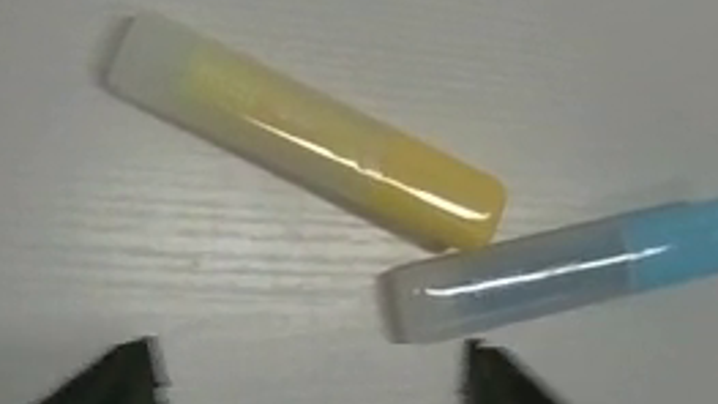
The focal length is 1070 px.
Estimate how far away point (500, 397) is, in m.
0.121
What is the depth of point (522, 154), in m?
0.333
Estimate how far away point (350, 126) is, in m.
0.299
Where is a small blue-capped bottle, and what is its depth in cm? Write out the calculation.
Position in the image: (645, 249)
Opposite edges: (555, 229), (573, 306)
Size in the image = sqrt((573 - 555)^2 + (306 - 229)^2) = 79 px
Physical size ≈ 2.4 cm
Depth = focal length * physical size / size in the image = 1070 * 2.4 / 79 = 32.5 cm
